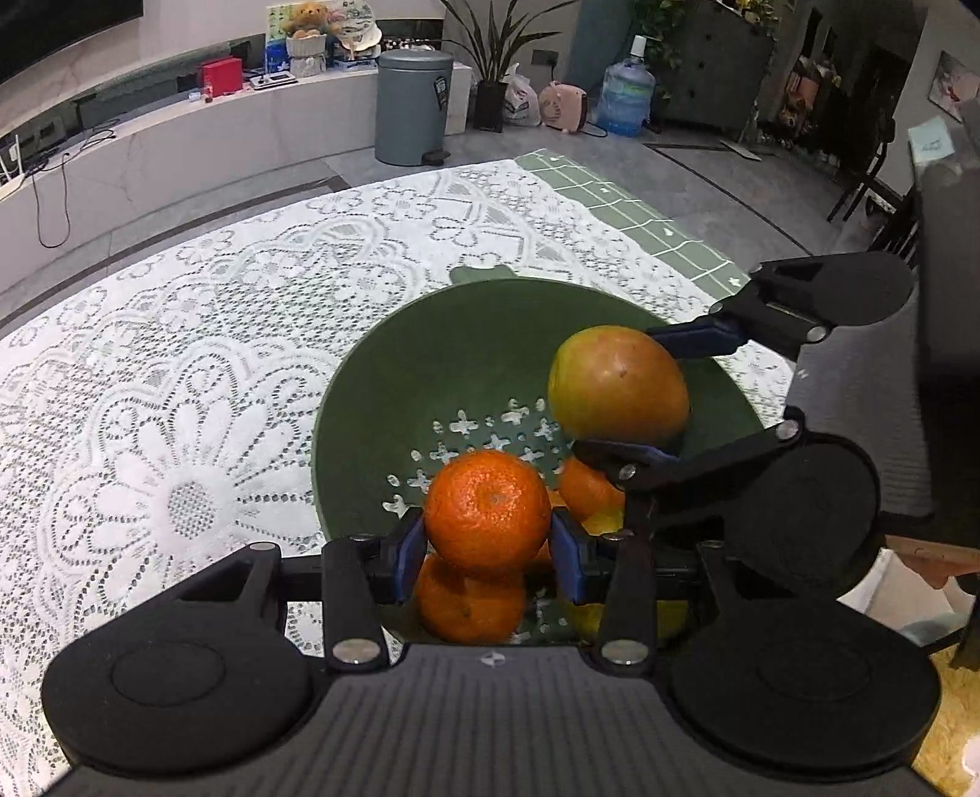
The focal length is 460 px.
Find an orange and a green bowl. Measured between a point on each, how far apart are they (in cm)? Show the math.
Orange: pixel (488, 507), depth: about 13.2 cm
Green bowl: pixel (451, 374), depth: about 24.3 cm
Gap in the image plane: about 5.2 cm
Depth gap = 24.3 - 13.2 = 11.1 cm
Distance = sqrt(gap in the image plane^2 + depth gap^2) = sqrt(5.2^2 + 11.1^2) = 12.3 cm
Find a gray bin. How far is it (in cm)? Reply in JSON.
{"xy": [413, 78], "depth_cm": 114.3}
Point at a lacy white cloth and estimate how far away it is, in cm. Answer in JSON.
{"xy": [158, 402], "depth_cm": 24.1}
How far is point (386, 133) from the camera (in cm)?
132.2
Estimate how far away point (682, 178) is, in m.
1.758
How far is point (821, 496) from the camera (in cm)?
9.6
